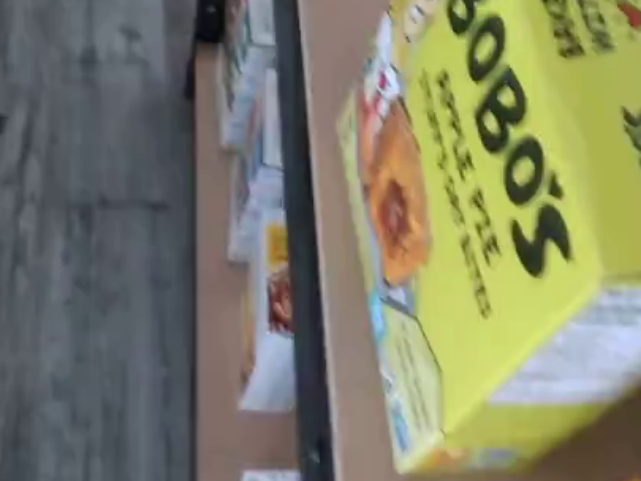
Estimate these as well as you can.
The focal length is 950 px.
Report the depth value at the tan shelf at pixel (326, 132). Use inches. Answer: 16.0 in
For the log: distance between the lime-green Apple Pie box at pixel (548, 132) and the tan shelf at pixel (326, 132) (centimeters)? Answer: 18.6 cm
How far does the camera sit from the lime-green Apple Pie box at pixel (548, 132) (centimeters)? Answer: 23.0 cm
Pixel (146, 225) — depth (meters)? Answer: 1.191 m
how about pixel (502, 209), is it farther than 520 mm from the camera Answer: nope
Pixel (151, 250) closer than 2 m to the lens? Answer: yep
